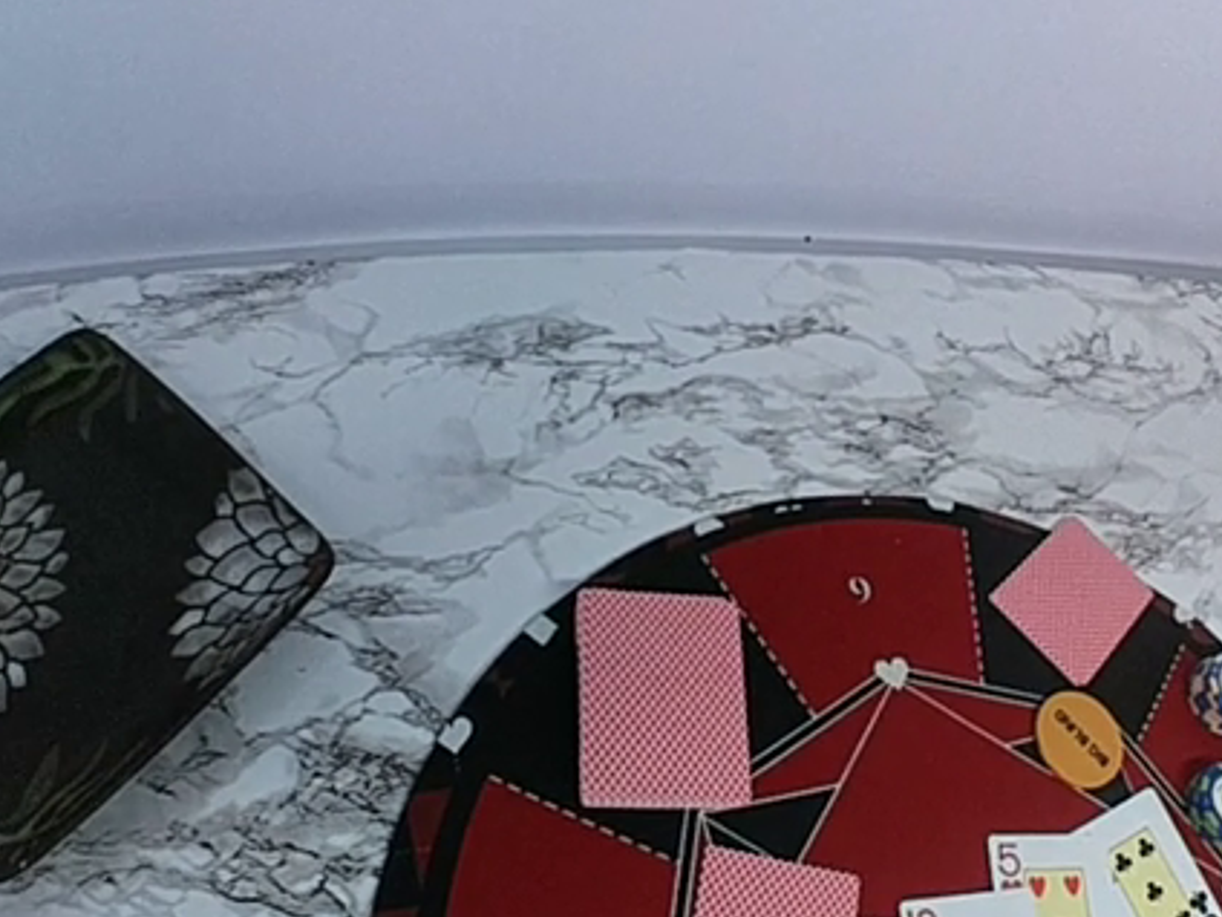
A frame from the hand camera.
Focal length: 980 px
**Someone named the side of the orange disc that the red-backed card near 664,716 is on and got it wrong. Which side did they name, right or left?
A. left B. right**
B

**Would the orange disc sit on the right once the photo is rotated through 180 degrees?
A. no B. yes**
A

